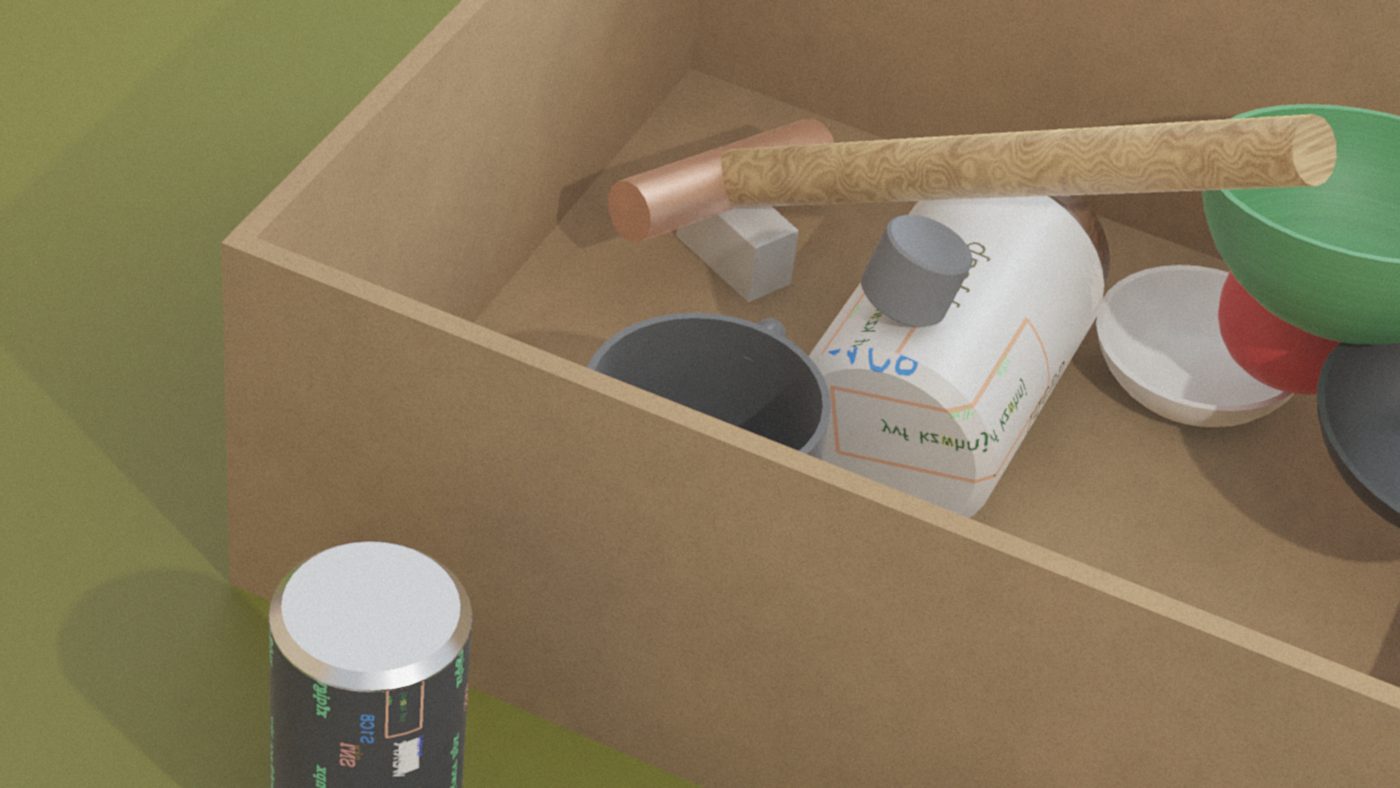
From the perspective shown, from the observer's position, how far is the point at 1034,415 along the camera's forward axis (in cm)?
117.3

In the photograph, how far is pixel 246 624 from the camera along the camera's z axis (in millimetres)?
1115

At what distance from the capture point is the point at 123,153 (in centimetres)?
131.6

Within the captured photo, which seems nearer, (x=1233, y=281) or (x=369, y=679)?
(x=369, y=679)

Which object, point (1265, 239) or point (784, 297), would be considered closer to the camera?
point (1265, 239)

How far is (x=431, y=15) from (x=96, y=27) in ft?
0.517

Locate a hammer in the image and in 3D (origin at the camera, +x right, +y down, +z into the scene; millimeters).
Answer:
[973, 167], at (106, -87, 1138)

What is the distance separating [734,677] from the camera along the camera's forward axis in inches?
40.68

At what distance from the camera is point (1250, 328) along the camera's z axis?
3.886 feet

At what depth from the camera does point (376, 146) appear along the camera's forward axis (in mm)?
1087

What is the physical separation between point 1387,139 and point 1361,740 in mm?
339

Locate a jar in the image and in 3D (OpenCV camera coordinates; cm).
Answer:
[971,363], at (10.4, -1.2, 113.2)

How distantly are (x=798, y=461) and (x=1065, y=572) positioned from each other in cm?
9.4

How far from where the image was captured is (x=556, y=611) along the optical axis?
105.4cm

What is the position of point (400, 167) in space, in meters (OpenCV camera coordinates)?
(-0.113, -0.086, 1.115)

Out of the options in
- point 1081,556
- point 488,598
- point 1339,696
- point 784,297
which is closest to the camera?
point 1339,696

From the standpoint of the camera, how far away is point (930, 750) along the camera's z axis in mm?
1011

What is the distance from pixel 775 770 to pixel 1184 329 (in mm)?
332

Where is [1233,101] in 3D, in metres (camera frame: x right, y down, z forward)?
(0.231, -0.126, 1.274)
